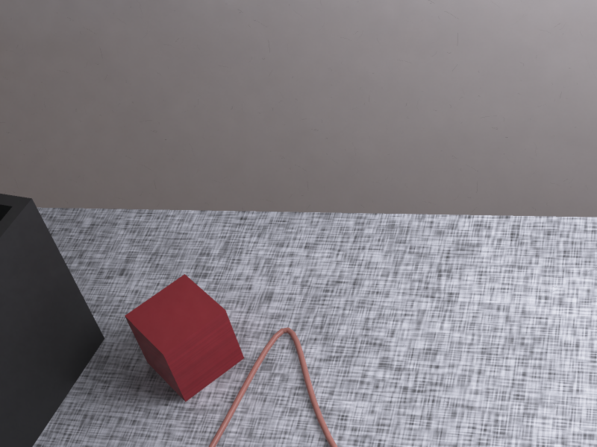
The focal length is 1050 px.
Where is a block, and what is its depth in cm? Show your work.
Pixel: (185, 337)
Edge pixels: (155, 294), (217, 378)
Size in the image = √((217 - 155)² + (378 - 294)²) = 104 px
True size ≈ 6.1 cm
Depth = focal length · true size / size in the image = 1050 · 6.1 / 104 = 61.6 cm
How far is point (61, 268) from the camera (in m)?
0.610
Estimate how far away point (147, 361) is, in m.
0.634
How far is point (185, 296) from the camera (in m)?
0.608
